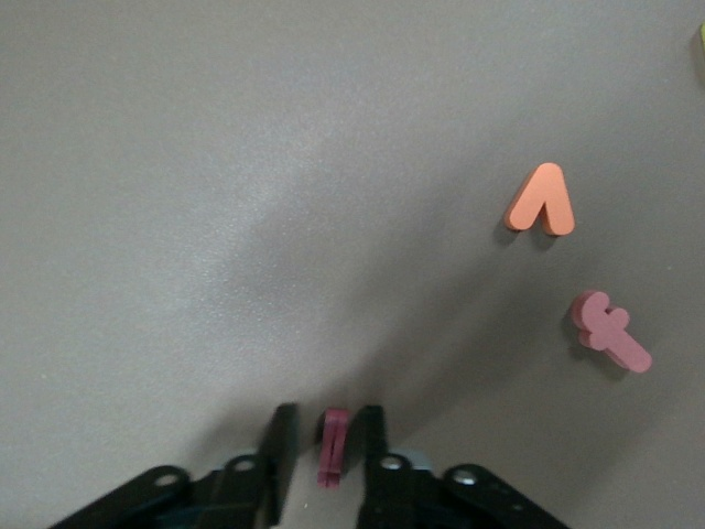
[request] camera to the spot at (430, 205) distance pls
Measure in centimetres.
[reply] Estimated at 15.3 cm.
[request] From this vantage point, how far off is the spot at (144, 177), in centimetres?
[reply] 15.2 cm.
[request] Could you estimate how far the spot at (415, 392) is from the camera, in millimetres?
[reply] Around 156 mm.
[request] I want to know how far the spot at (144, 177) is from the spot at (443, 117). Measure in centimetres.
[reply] About 10.9 cm, straight-line.
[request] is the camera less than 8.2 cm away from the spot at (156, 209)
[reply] No.
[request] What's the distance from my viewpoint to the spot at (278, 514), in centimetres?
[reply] Around 12.8 cm.
